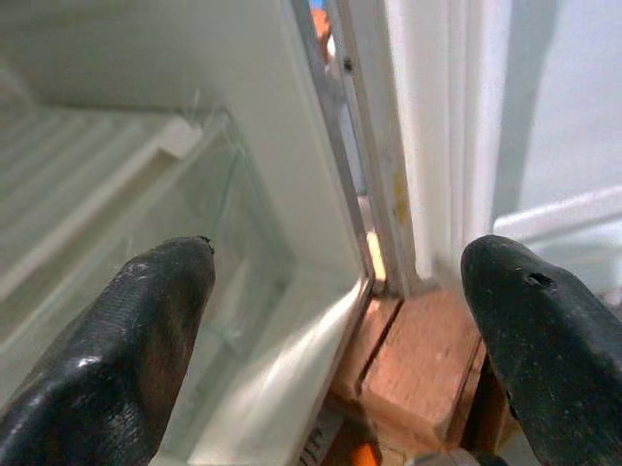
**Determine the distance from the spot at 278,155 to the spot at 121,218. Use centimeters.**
15 centimeters

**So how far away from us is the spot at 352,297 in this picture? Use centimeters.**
46 centimeters

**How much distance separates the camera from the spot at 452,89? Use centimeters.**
22 centimeters

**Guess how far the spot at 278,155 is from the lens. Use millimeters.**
358 millimeters

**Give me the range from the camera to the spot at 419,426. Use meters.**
0.43 meters

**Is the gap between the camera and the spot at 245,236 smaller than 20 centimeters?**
no

